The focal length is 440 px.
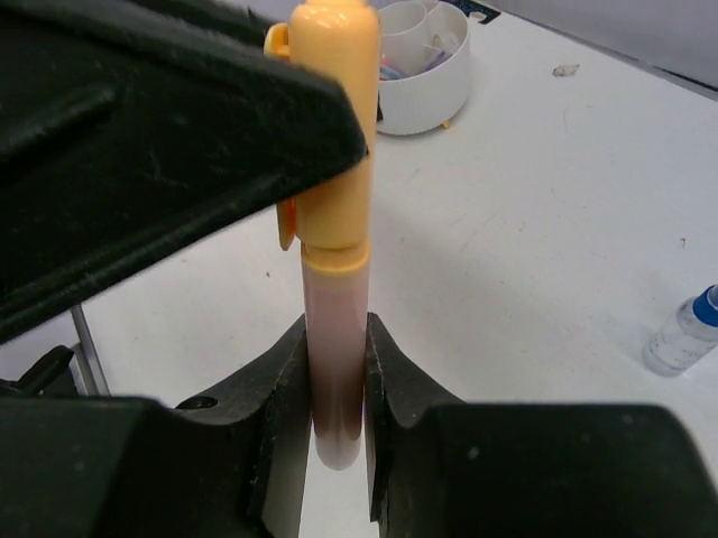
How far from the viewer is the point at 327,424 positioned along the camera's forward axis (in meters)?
0.123

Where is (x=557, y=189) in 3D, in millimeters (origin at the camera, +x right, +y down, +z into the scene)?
(206, -89, 456)

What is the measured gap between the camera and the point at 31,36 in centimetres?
6.1

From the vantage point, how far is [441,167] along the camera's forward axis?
50.8cm

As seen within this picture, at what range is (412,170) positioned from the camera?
20.32 inches

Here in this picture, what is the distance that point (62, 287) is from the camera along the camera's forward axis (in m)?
0.075

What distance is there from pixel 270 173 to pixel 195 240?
0.69 inches

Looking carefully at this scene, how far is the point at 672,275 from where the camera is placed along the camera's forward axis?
38.3 centimetres

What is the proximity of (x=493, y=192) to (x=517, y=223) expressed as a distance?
0.049 metres

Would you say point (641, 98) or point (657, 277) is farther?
point (641, 98)

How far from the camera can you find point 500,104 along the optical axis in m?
0.536

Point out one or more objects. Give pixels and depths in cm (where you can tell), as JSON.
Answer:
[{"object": "blue-capped clear bottle", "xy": [684, 333]}, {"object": "white tub", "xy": [431, 90], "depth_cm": 47.4}]

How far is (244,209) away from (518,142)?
49.2cm

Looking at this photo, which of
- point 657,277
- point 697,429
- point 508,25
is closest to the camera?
point 697,429

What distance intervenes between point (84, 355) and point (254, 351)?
0.213m

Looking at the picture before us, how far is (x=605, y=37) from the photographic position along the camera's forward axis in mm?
560

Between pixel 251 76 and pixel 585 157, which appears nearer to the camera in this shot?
pixel 251 76

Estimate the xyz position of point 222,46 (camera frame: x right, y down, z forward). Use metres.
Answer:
(-0.019, -0.033, 0.062)
